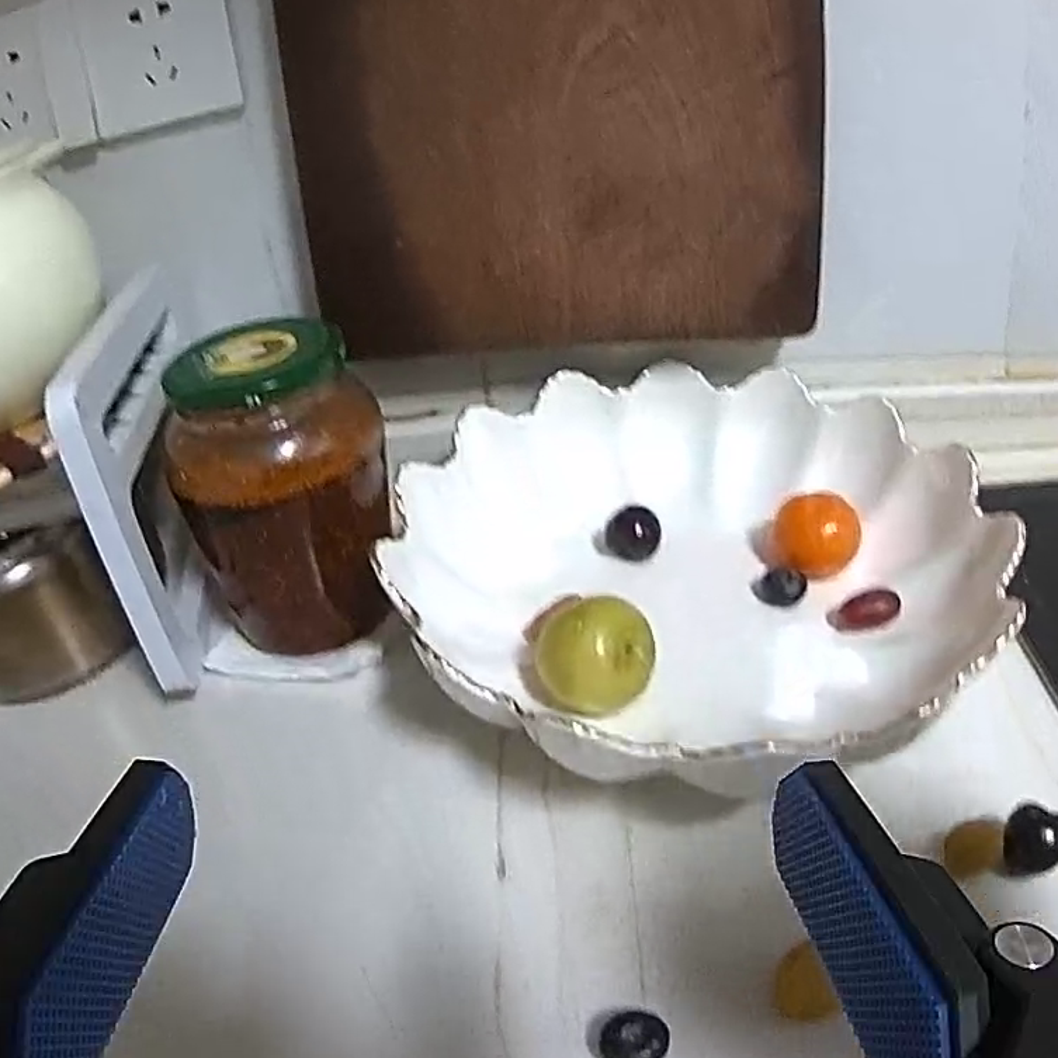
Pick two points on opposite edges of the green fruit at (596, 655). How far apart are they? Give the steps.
Actual size ≈ 4.9 cm
Edges: (533, 663), (653, 648)
Apparent size = sqrt((653 - 533)^2 + (663 - 648)^2) = 121 px
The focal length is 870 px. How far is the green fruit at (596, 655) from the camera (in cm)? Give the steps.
Depth = focal length * actual size / apparent size = 870 * 4.9 / 121 = 35.2 cm
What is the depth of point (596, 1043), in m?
0.246
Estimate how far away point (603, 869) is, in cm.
30.3
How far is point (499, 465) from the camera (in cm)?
44.6
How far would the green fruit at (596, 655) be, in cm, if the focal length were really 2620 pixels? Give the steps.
Depth = focal length * actual size / apparent size = 2620 * 4.9 / 121 = 106.1 cm
